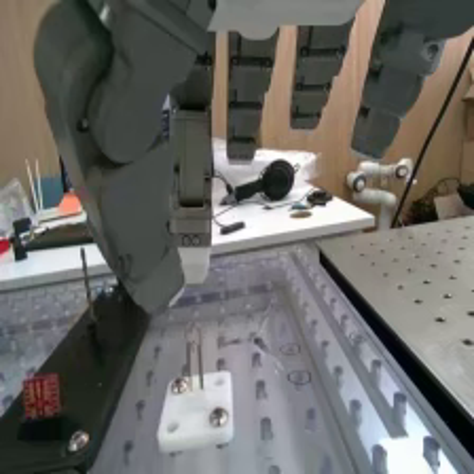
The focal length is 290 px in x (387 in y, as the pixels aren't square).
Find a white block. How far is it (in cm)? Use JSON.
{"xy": [195, 424], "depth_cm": 15.2}
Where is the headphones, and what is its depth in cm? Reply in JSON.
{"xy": [278, 180], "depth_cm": 94.9}
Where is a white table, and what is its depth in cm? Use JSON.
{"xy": [290, 225], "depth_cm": 71.2}
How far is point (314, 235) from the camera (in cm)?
67.9
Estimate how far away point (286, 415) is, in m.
0.16
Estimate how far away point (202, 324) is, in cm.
24.9
